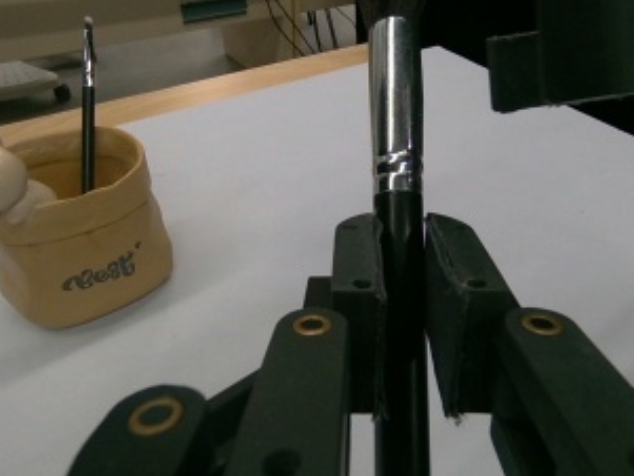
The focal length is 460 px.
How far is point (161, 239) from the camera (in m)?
0.25
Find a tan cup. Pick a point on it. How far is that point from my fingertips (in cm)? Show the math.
Where the fingertips would meet: at (394, 257), depth ≈ 11.4 cm
Tan cup: at (83, 258), depth ≈ 21.4 cm
Ahead = object depth - fingertip depth = 21.4 - 11.4 = 10.0 cm
Right of the fingertips ≈ -13.8 cm
Down from the fingertips ≈ 0.7 cm
Distance = sqrt(ahead^2 + right^2 + down^2) = sqrt(10.0^2 + (-13.8)^2 + 0.7^2) = 17.1 cm
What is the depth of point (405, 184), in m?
0.09
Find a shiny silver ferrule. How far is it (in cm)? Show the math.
Position in the image: (394, 74)
Opposite edges: (372, 105), (421, 103)
Span in the image = sqrt((421 - 372)^2 + (105 - 103)^2) = 49 px
True span ≈ 1.0 cm
Depth = focal length * true span / span in the image = 460 * 1.0 / 49 = 9.4 cm
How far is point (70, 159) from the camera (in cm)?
24.6
